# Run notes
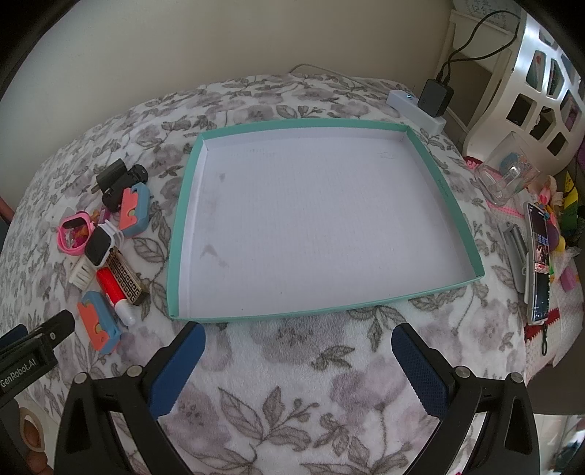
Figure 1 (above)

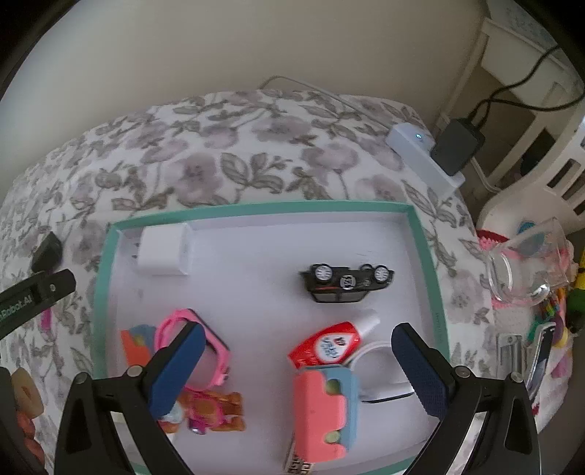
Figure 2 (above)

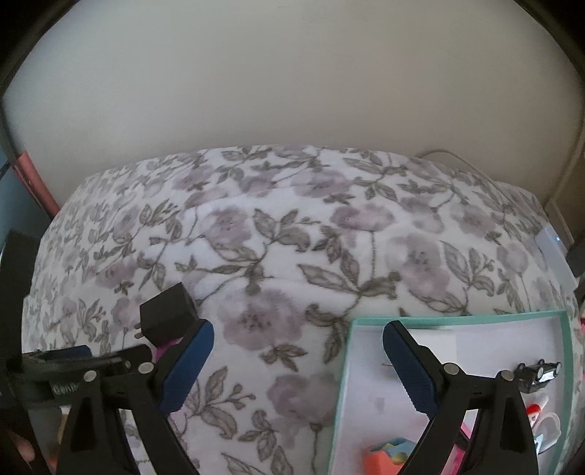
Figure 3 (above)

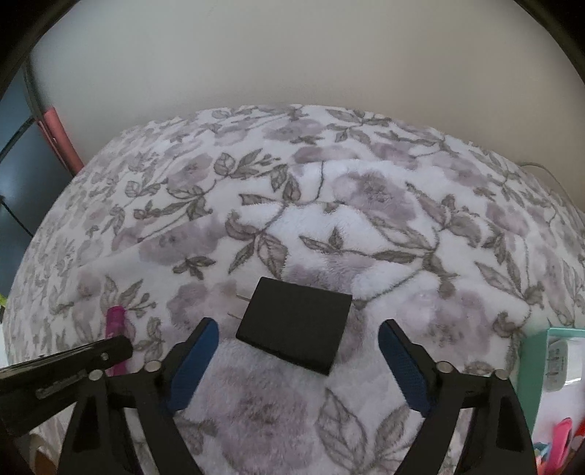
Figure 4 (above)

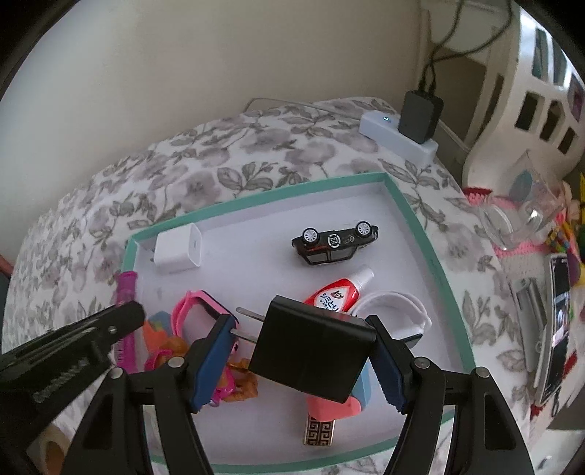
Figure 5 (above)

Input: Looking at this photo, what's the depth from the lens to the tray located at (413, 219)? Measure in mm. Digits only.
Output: 180
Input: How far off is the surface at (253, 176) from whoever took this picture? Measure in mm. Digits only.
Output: 256
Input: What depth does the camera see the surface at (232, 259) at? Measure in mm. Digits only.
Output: 204
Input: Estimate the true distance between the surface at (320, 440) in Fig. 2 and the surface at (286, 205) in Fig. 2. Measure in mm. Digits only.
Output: 171
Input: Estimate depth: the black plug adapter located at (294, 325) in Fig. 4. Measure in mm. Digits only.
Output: 101
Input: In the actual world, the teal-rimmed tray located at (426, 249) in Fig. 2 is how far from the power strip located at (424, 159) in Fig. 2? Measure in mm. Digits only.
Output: 129
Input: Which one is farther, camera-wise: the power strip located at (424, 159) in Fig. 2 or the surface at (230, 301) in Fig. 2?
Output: power strip located at (424, 159) in Fig. 2
